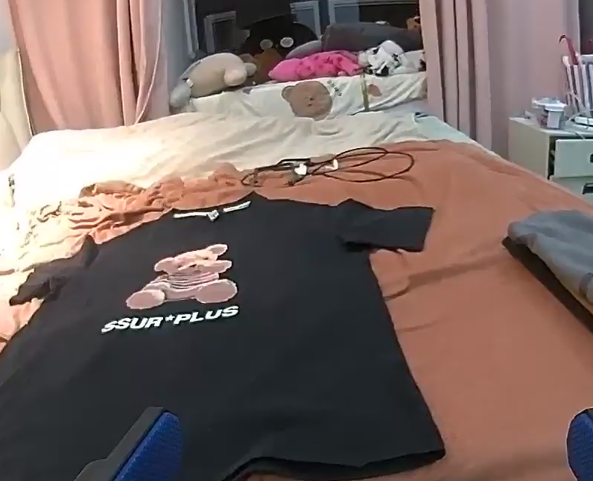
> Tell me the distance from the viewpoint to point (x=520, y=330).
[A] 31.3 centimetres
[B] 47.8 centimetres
[B]
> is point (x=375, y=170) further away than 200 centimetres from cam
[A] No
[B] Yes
[A]
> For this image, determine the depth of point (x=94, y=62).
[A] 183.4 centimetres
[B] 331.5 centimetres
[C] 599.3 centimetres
[A]
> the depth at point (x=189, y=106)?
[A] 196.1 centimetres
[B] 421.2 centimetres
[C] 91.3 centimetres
[A]
